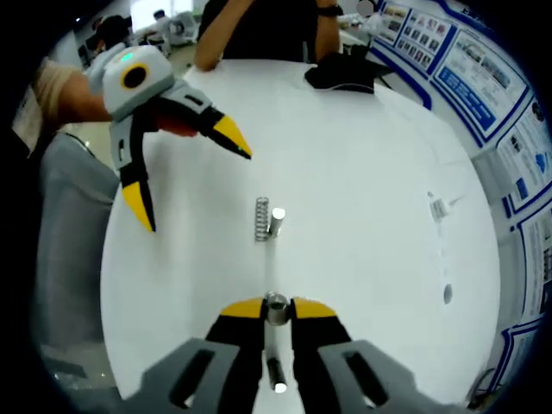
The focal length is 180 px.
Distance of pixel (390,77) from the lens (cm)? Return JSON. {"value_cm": 196}
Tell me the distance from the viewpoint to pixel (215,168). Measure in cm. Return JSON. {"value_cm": 24}
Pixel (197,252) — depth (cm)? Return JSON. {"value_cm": 20}
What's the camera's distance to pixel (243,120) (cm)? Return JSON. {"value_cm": 29}
